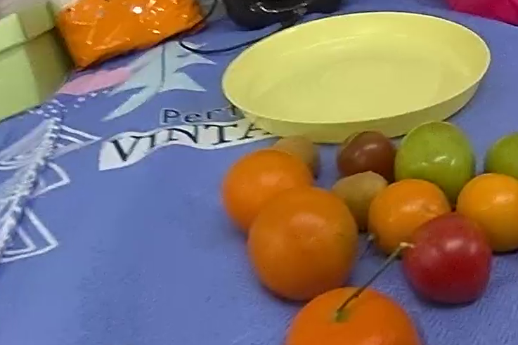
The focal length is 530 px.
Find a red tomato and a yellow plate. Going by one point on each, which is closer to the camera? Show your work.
Red tomato: at (448, 263), depth ≈ 17.4 cm
Yellow plate: at (331, 79), depth ≈ 36.6 cm
Compare the depths: 17.4 < 36.6
Answer: red tomato
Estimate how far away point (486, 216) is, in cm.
18.9
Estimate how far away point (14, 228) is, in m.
0.292
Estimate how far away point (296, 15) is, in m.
0.478
